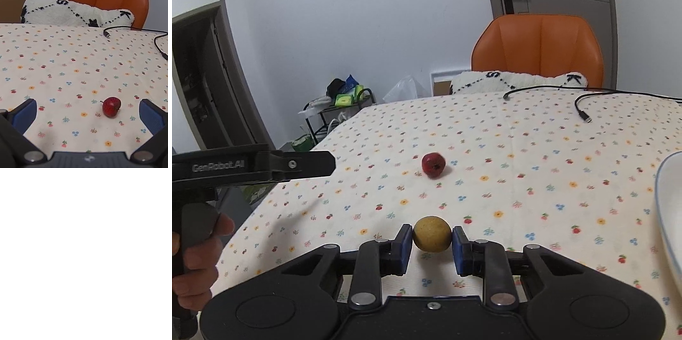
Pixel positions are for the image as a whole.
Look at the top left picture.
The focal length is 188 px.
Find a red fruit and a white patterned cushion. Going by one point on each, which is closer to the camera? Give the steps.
Red fruit: pixel (111, 107), depth: about 22.3 cm
White patterned cushion: pixel (76, 14), depth: about 75.2 cm
Compare the depths: 22.3 < 75.2
Answer: red fruit
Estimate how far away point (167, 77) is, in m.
0.340
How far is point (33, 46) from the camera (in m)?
0.333
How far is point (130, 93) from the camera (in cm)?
27.7
